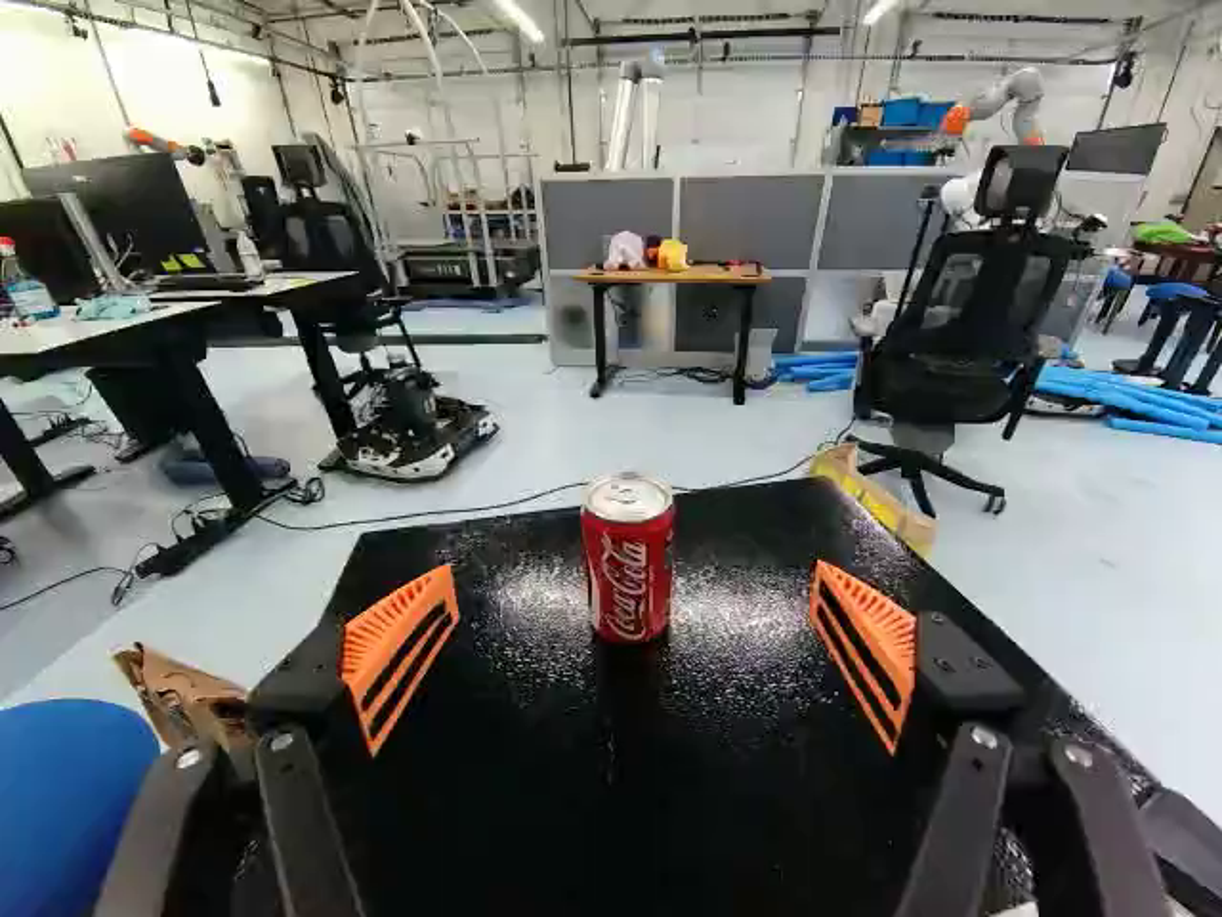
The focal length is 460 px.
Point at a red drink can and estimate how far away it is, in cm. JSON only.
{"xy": [631, 558], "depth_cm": 26.7}
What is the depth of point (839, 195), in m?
2.567
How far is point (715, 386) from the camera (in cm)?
292.0
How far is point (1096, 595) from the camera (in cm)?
138.9
